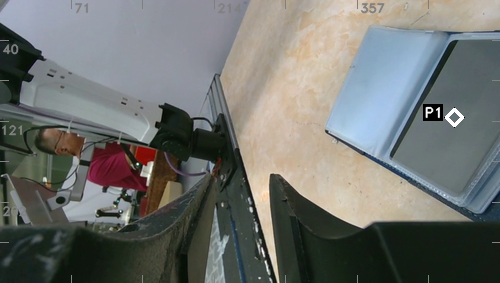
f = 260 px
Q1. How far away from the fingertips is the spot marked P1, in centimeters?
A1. 13.1

